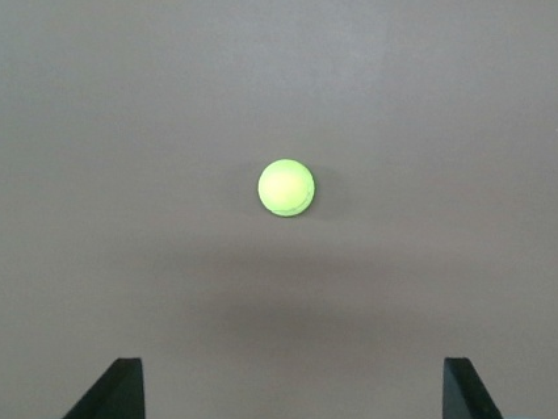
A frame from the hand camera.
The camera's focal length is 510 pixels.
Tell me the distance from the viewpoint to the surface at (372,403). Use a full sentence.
Looking through the camera, the surface at (372,403) is about 66.5 cm away.
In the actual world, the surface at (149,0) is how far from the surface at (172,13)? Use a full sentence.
The estimated distance from the surface at (172,13) to the surface at (149,0) is 3.2 cm.
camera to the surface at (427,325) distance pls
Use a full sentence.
In camera coordinates, the surface at (427,325) has a depth of 64.1 cm.
